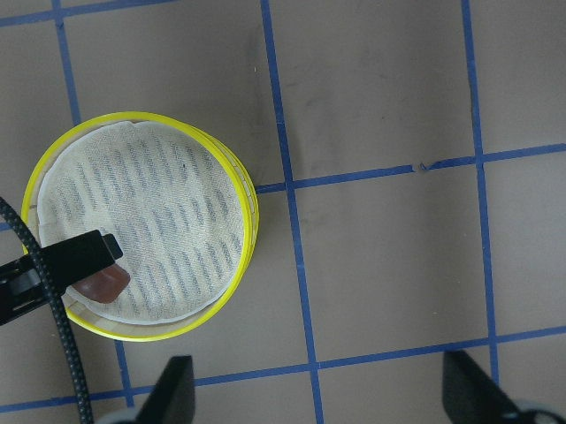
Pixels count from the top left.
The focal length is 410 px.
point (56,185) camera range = 403 mm
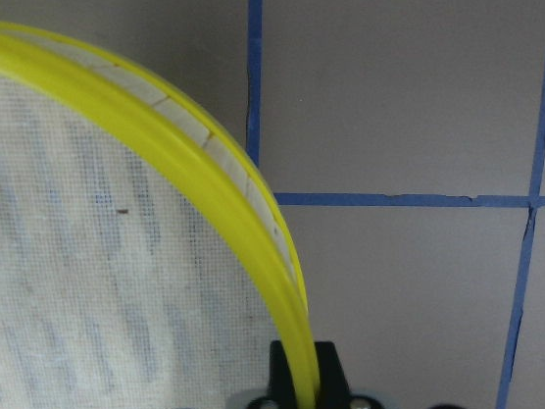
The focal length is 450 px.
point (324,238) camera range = 369 mm
